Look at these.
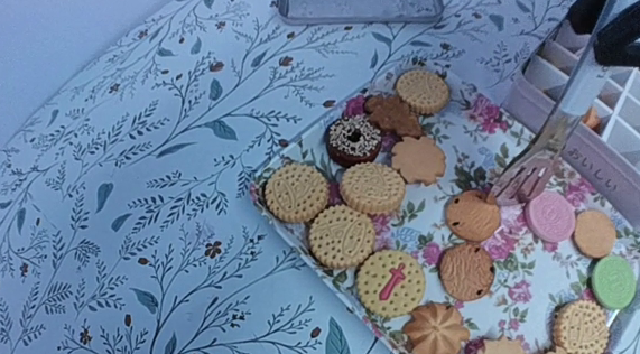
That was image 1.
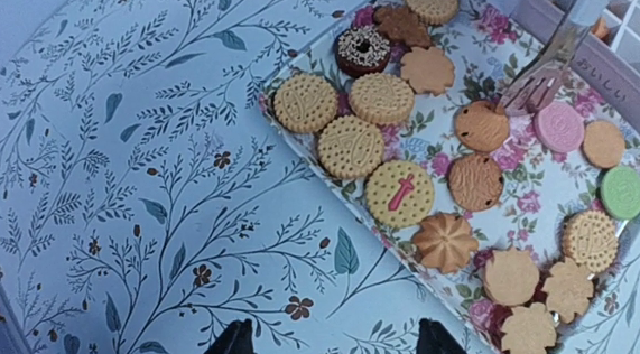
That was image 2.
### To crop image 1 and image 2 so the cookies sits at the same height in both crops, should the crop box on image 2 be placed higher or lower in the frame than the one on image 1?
Higher.

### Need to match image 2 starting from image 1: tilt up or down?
Down.

